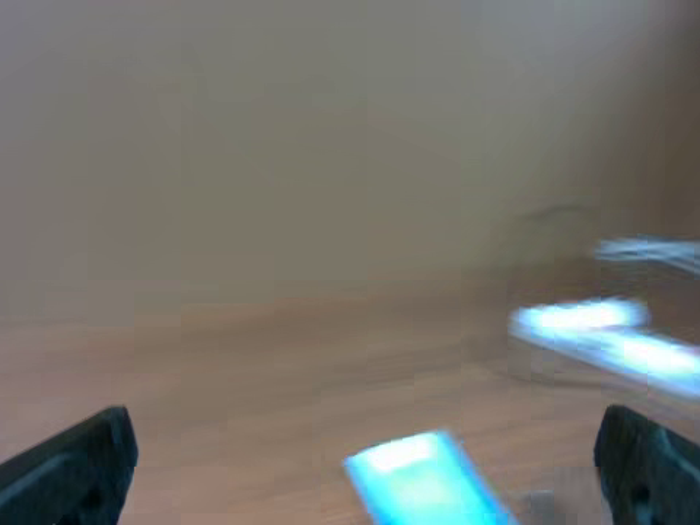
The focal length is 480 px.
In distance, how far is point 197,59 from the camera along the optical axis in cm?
53.9

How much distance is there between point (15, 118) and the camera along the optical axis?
0.499 m

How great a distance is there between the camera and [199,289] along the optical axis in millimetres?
633

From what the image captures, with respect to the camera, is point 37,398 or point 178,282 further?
point 178,282

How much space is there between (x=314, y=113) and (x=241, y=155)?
0.353 feet

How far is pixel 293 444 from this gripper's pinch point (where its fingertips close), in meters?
0.336

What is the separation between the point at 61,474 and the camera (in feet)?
0.245

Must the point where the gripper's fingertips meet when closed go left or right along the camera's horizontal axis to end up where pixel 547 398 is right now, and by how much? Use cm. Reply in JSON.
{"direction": "right", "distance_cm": 19.7}

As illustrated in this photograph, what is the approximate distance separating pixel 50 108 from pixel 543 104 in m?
0.662

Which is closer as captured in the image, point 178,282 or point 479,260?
point 178,282

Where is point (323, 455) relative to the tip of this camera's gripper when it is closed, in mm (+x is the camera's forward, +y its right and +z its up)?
(297, -25, -126)

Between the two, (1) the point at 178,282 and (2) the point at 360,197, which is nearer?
(1) the point at 178,282

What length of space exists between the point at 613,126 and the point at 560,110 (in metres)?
0.126

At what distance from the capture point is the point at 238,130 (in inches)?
22.91

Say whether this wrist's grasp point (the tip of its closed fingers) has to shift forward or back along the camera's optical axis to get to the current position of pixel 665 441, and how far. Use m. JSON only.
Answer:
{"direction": "back", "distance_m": 0.022}

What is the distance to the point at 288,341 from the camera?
56.3 cm

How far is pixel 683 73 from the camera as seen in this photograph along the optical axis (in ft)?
2.652

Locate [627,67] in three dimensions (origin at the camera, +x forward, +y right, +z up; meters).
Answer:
(0.760, 0.461, 0.323)

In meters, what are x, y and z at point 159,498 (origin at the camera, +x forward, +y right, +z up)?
(0.349, -0.139, -0.173)

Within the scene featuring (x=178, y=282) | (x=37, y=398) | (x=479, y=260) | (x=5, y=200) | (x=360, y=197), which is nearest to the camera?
(x=37, y=398)

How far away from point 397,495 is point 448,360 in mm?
211

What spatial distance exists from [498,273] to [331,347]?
37.3 cm

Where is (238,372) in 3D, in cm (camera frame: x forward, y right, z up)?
(50.2, -11.7, -11.6)

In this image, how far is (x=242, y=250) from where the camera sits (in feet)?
2.090

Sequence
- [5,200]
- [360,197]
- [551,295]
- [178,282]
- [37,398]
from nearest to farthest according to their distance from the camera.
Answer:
[37,398], [5,200], [178,282], [360,197], [551,295]

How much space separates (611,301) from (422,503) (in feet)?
1.674

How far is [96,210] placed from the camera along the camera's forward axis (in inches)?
21.95
